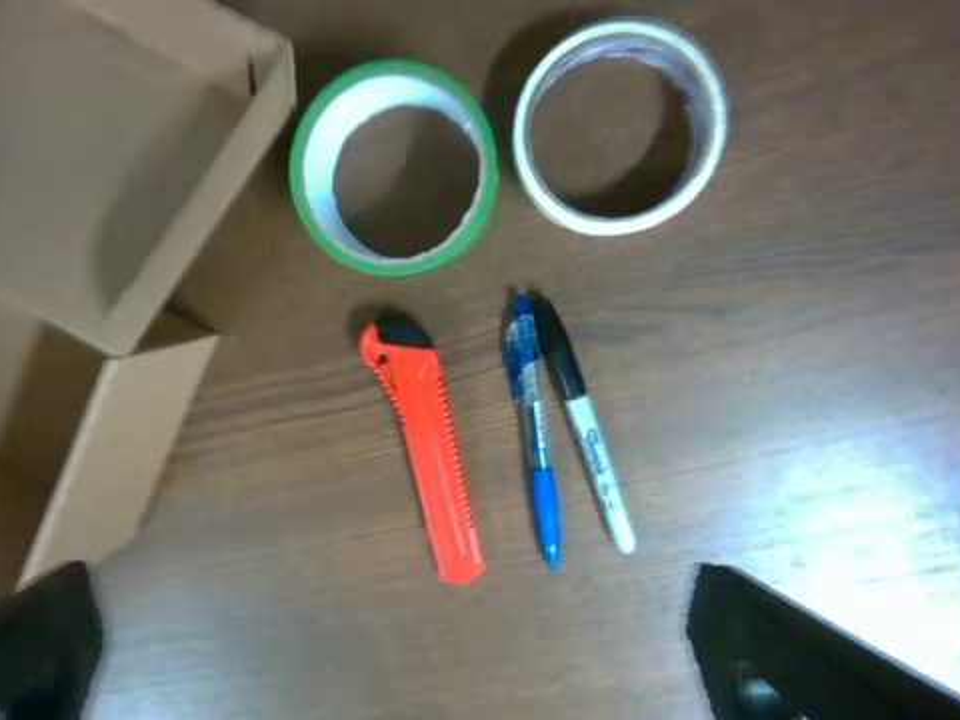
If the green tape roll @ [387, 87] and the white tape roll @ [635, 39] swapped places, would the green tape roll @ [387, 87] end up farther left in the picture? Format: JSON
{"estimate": "no"}

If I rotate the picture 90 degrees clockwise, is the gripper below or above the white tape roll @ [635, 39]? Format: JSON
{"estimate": "above"}

